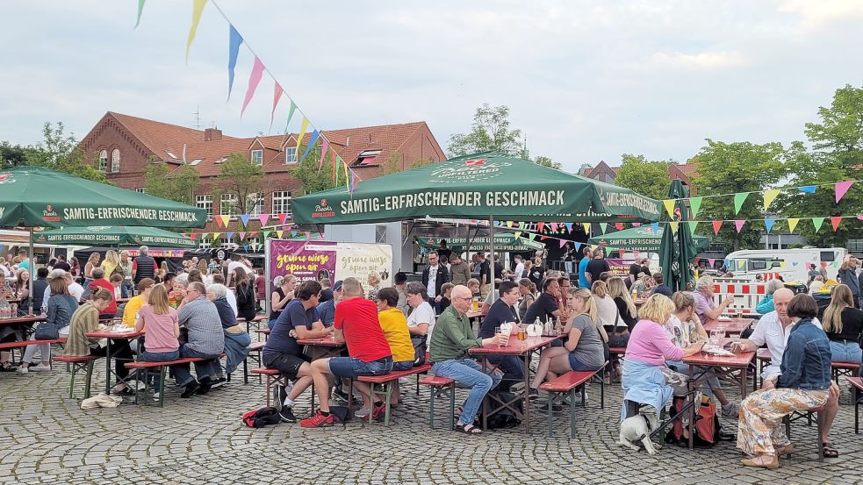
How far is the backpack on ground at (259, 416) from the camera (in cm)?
729.7
